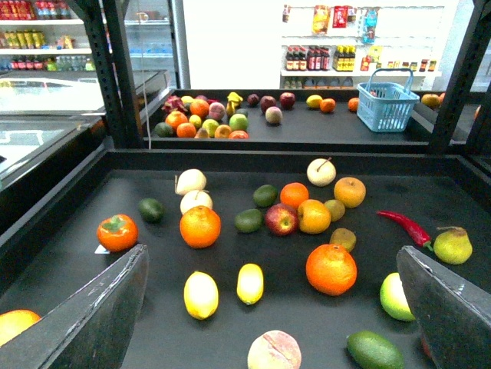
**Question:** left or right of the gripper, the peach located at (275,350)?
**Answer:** Right, I think.

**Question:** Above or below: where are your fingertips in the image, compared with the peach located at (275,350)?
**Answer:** The fingertips appear above the peach located at (275,350) in the image.

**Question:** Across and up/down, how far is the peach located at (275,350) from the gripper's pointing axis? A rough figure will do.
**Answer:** It's 1 in to the right and 15 in down.

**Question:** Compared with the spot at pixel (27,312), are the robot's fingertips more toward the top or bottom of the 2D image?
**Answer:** The robot's fingertips are nearer the top of the 2D image than the spot at pixel (27,312).

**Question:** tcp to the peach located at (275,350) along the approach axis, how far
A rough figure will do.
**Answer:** Roughly 8 in.

